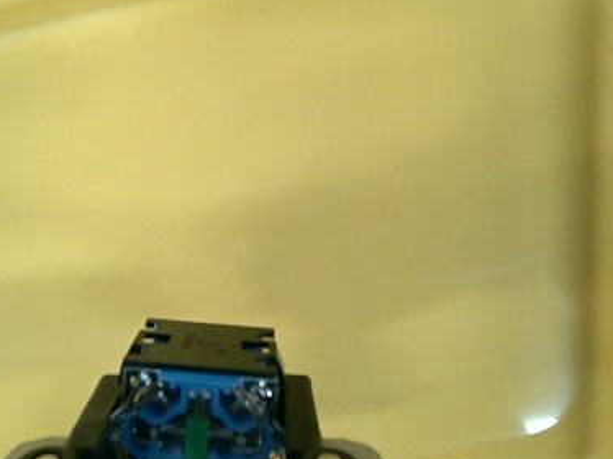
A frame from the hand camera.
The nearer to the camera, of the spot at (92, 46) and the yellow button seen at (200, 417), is the yellow button seen at (200, 417).
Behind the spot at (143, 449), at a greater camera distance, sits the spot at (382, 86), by 2.4 in.
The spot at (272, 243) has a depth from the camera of 8.3 in.
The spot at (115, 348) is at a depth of 8.6 in.
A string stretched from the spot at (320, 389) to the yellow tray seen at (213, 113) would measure 4.4 in.
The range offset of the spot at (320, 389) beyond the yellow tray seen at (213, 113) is 2.1 in.
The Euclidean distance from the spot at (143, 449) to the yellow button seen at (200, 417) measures 0.5 in.
